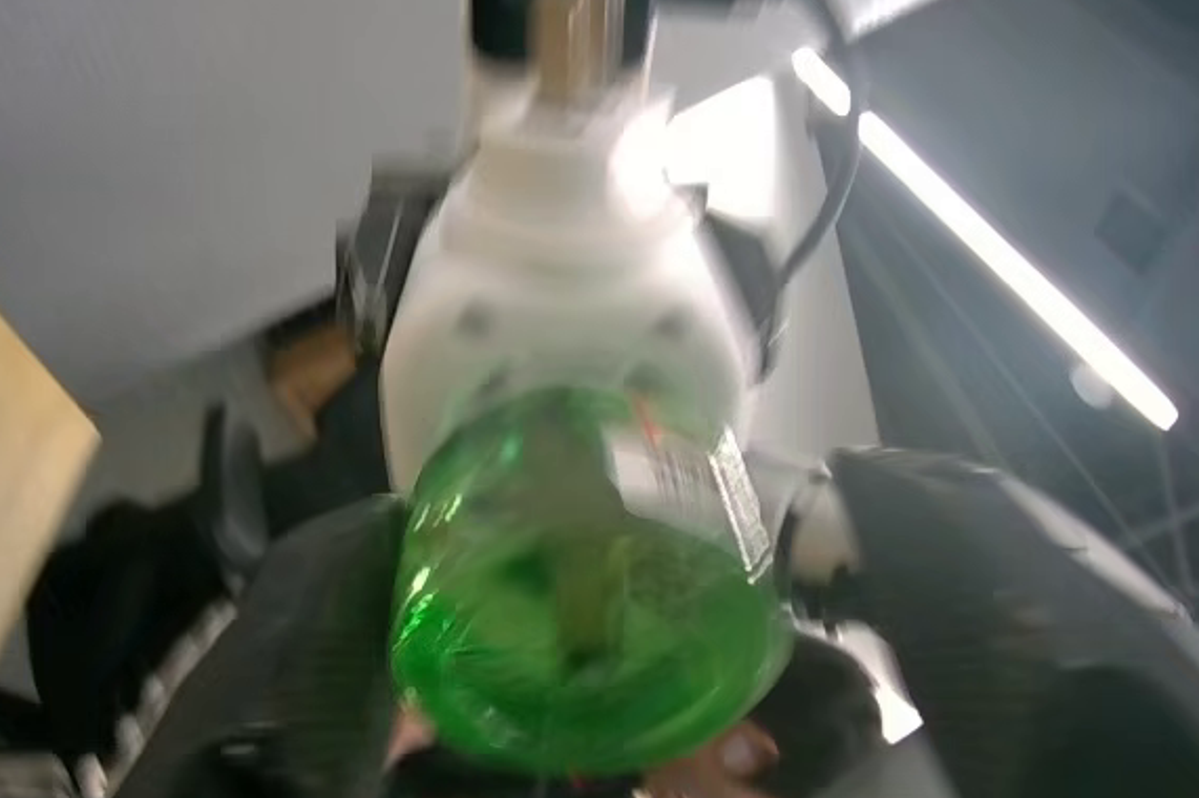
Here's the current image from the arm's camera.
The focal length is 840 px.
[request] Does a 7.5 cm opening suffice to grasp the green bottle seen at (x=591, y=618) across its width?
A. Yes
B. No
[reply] A. Yes
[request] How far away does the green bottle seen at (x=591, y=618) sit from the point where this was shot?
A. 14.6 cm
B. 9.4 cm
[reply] B. 9.4 cm
